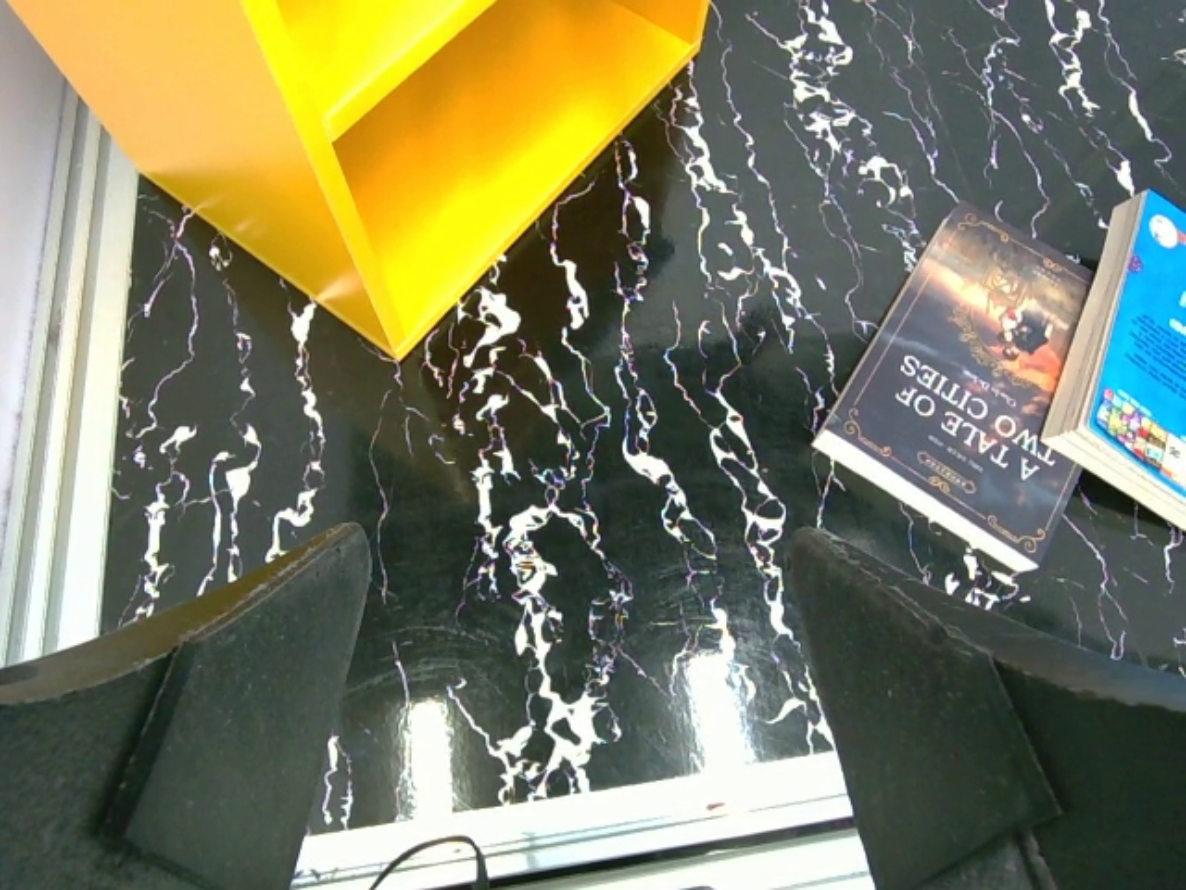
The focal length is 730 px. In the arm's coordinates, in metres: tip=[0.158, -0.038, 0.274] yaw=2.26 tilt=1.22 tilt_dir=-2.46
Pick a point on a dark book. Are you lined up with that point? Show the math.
Dark book: at (936, 418)
Spot straight below the gripper: (571, 656)
Error right in the image: about 0.217 m
Error up in the image: about 0.140 m
Image right, in the arm's axes = (cos(yaw), sin(yaw)) = (cos(2.26), sin(2.26)) = (-0.636, 0.772)
Image up, in the arm's axes = (-sin(yaw), cos(yaw)) = (-0.772, -0.636)
Move = error right * image right + error up * image up = 0.217 * (-0.636, 0.772) + 0.140 * (-0.772, -0.636) = (-0.246, 0.078) m
New position = tip + move = (0.158, -0.038) + (-0.246, 0.078) = (-0.088, 0.040) m
Distance to move = sqrt((-0.246)^2 + 0.078^2) = 0.258 m
Lined up (within 0.02 m)? 0.258 >= 0.02, so no
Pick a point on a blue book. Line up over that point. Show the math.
Blue book: at (1118, 408)
Spot straight below the gripper: (571, 656)
Error right in the image: about 0.312 m
Error up in the image: about 0.138 m
Image right, in the arm's axes = (cos(yaw), sin(yaw)) = (cos(2.26), sin(2.26)) = (-0.636, 0.772)
Image up, in the arm's axes = (-sin(yaw), cos(yaw)) = (-0.772, -0.636)
Move = error right * image right + error up * image up = 0.312 * (-0.636, 0.772) + 0.138 * (-0.772, -0.636) = (-0.305, 0.153) m
New position = tip + move = (0.158, -0.038) + (-0.305, 0.153) = (-0.147, 0.115) m
Distance to move = sqrt((-0.305)^2 + 0.153^2) = 0.341 m
Lined up before moving (within 0.02 m)? 0.341 >= 0.02, so no
